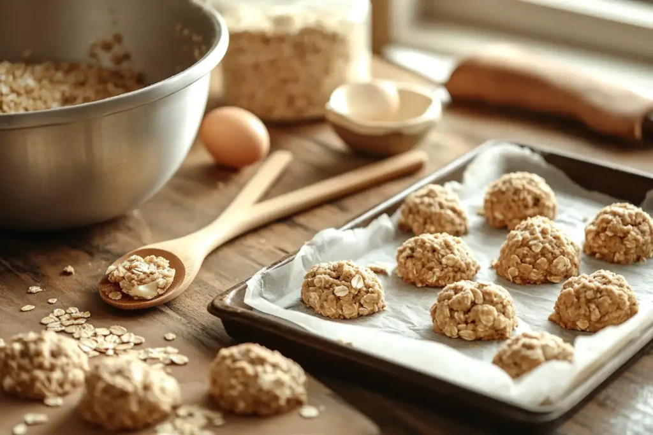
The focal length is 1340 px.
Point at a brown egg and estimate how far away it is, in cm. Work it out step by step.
Location: (234, 137)
Opposite edges: (201, 121), (268, 152)
Span in pixels = sqrt((268 - 201)^2 + (152 - 121)^2) = 74 px
True span: about 5.2 cm
Depth = focal length * true span / span in pixels = 1340 * 5.2 / 74 = 94.2 cm
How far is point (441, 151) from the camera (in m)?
1.00
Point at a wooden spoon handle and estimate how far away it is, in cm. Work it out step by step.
Location: (308, 197)
Opposite edges: (195, 239), (426, 155)
Span in pixels = sqrt((426 - 195)^2 + (239 - 155)^2) = 246 px
True span: about 16.7 cm
Depth = focal length * true span / span in pixels = 1340 * 16.7 / 246 = 91.0 cm
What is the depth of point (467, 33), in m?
1.24
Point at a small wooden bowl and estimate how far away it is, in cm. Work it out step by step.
Location: (384, 131)
Opposite edges: (328, 120), (441, 115)
Span in pixels = sqrt((441 - 328)^2 + (120 - 115)^2) = 113 px
True span: about 8.3 cm
Depth = focal length * true span / span in pixels = 1340 * 8.3 / 113 = 98.4 cm
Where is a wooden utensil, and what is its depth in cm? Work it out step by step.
Location: (252, 218)
Opposite edges: (101, 292), (425, 153)
Span in pixels = sqrt((425 - 101)^2 + (292 - 153)^2) = 353 px
True span: about 23.4 cm
Depth = focal length * true span / span in pixels = 1340 * 23.4 / 353 = 88.8 cm
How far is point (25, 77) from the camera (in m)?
0.91
